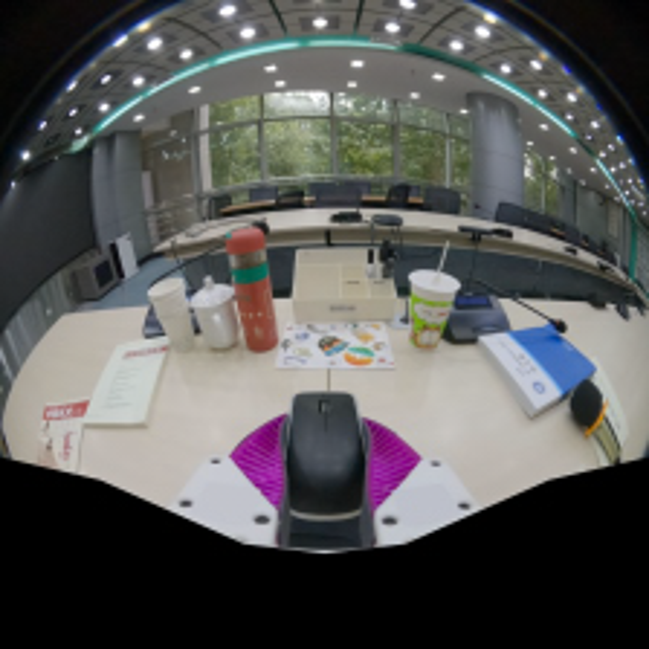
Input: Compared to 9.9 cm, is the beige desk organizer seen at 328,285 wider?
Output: yes
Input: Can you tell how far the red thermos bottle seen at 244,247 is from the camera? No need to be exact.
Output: roughly 37 cm
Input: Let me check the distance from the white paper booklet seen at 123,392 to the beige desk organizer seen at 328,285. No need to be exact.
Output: roughly 49 cm
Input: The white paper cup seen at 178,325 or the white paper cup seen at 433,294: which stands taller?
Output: the white paper cup seen at 433,294
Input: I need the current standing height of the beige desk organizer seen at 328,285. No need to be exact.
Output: roughly 11 cm
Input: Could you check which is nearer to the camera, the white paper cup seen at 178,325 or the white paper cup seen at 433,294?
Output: the white paper cup seen at 433,294
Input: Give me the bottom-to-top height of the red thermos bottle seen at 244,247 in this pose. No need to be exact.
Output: roughly 22 cm
